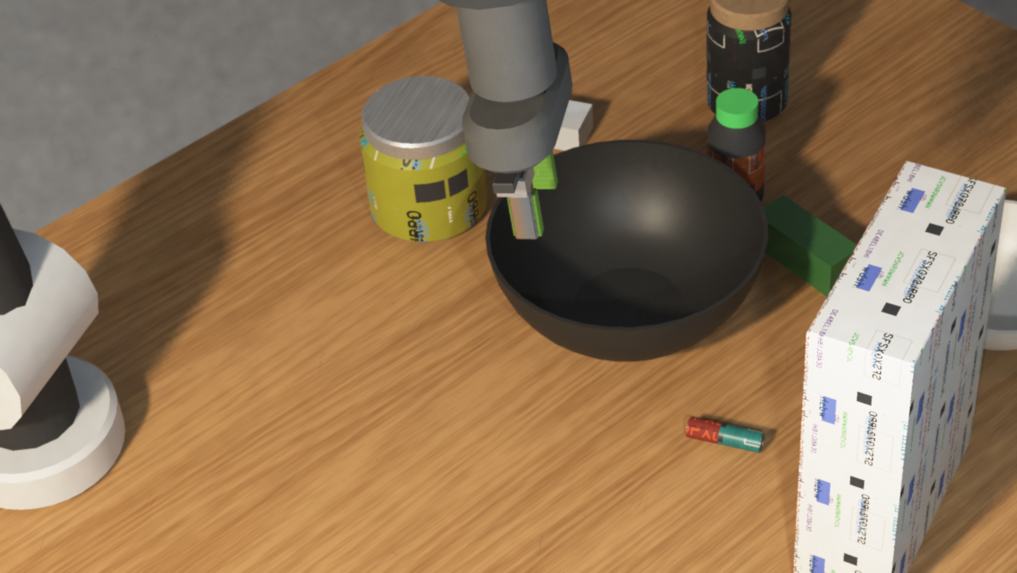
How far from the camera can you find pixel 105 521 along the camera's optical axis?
1296mm

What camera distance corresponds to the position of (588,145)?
55.89 inches

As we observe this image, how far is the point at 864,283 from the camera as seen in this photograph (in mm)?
1094

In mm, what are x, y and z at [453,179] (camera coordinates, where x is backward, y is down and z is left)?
(-1429, -77, 40)

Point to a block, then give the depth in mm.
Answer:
[805, 244], 1397 mm

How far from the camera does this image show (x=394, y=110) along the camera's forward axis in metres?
1.43

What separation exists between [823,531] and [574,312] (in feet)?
0.97

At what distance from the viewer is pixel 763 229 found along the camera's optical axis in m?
1.35

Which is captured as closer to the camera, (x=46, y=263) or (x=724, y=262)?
(x=46, y=263)

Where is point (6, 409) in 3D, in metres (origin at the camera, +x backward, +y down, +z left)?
(-1.240, 0.077, 0.314)

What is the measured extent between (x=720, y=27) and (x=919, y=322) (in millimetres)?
473

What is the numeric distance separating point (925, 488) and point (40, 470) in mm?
562

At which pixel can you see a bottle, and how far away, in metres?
(739,137), 1.427 metres

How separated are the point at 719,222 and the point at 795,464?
0.663 feet

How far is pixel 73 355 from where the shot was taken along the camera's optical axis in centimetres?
140.9

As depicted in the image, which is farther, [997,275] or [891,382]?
[997,275]

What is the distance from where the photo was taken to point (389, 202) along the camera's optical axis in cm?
144.5

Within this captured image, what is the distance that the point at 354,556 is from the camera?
1.26 m

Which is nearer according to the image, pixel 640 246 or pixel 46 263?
pixel 46 263
